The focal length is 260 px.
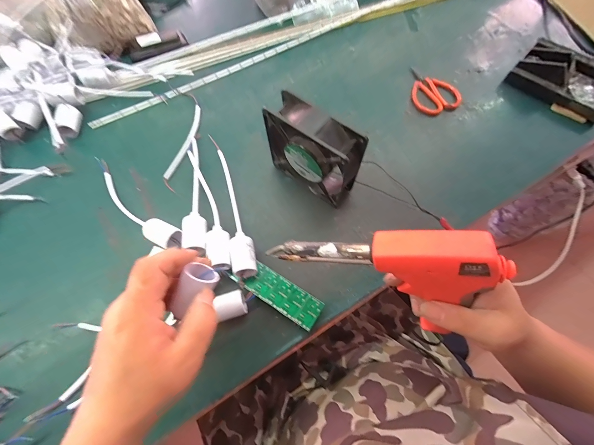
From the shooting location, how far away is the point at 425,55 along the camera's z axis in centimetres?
52.5

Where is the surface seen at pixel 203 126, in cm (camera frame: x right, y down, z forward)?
(-15.6, -16.0, 43.3)

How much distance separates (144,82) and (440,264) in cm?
53.8

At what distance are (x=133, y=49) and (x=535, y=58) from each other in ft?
2.292

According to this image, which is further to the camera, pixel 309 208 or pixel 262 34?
pixel 262 34

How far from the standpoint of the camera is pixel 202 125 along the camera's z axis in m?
0.434

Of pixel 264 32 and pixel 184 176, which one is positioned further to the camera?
pixel 264 32

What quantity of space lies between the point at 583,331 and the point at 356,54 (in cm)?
186.1

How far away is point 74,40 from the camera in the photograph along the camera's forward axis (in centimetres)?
46.6

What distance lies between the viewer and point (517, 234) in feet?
3.412

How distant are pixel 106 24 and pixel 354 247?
1.873ft

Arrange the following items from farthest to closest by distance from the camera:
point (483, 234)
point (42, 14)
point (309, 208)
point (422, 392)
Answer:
point (42, 14) > point (309, 208) > point (422, 392) > point (483, 234)

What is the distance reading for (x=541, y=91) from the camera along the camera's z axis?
433 mm

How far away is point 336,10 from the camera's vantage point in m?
0.545

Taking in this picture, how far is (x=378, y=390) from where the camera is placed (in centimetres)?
29.1

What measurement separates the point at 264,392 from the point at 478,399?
0.293 m

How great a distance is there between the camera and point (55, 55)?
0.445m

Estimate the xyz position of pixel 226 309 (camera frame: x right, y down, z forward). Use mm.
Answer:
(-79, 98, 293)

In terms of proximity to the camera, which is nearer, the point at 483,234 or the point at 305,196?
the point at 483,234

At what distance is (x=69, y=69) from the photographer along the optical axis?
43.6 centimetres

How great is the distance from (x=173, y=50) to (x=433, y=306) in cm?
60.1

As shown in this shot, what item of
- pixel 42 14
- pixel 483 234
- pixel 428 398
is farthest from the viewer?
pixel 42 14

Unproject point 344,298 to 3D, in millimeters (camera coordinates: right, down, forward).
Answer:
(58, 94, 320)
